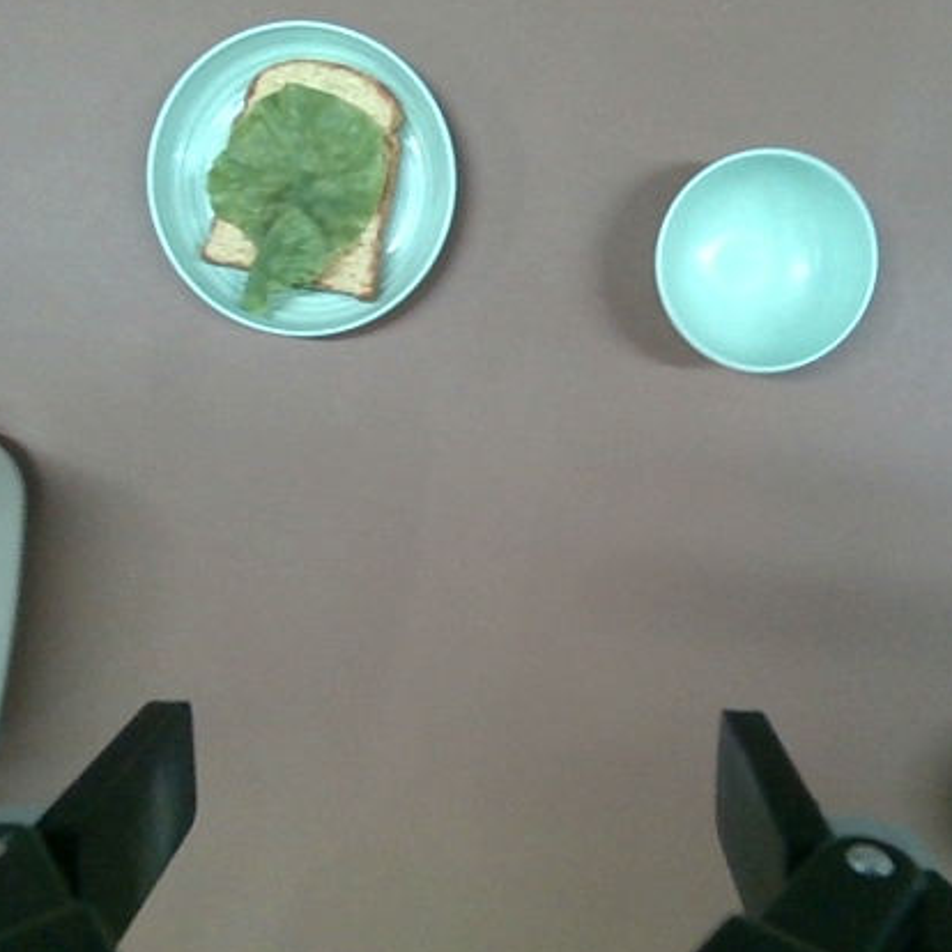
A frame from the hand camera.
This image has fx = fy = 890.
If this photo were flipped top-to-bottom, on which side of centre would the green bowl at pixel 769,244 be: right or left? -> right
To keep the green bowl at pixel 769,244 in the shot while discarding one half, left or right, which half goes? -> left
